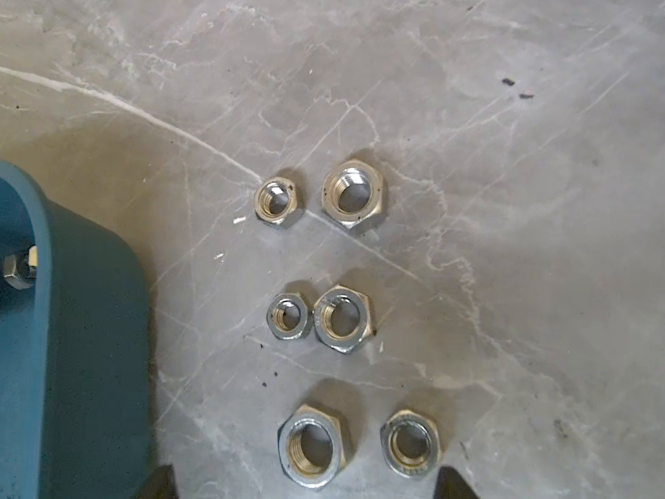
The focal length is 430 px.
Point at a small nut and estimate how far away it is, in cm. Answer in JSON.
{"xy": [409, 432], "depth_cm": 14.6}
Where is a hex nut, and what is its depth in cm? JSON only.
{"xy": [278, 205], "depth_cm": 18.4}
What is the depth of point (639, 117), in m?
0.148
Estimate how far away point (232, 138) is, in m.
0.203
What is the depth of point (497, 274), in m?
0.152
